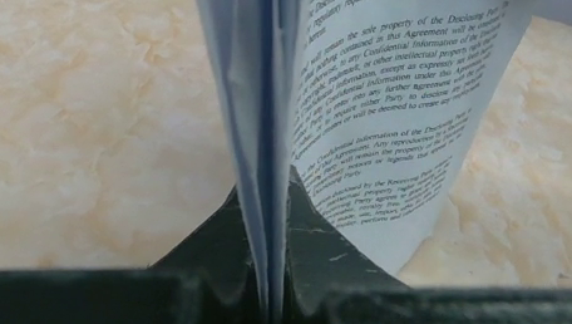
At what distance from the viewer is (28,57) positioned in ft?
1.174

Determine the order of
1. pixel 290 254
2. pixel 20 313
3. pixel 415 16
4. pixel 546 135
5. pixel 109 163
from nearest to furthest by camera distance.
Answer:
pixel 20 313 → pixel 290 254 → pixel 415 16 → pixel 109 163 → pixel 546 135

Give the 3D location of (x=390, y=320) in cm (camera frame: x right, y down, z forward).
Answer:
(0.6, 0.9, 3.3)

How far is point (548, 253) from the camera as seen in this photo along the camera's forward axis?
315mm

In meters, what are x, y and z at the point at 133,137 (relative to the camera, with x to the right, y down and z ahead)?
(-0.092, -0.015, 0.322)

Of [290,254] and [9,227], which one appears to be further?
[9,227]

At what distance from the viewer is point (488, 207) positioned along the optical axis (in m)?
0.331

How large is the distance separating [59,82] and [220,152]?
4.69 inches

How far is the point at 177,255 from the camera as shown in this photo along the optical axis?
88 mm

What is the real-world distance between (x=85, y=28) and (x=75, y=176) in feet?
0.483

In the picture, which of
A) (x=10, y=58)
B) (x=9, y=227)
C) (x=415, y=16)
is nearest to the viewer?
(x=415, y=16)

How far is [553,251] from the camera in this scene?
1.033 ft

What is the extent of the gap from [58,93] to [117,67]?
0.148ft

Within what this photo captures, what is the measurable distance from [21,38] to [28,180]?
0.446 ft

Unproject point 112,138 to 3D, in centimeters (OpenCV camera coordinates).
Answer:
(-10.4, -1.4, 31.9)

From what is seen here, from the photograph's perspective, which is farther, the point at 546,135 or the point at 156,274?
the point at 546,135

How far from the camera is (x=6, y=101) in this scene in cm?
32.5

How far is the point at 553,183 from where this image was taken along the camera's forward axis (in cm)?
35.5

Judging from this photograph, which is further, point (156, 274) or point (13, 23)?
point (13, 23)

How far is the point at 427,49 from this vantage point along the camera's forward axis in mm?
166

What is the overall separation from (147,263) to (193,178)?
0.194ft

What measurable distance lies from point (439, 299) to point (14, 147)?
0.313 m

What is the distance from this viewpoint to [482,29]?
176mm
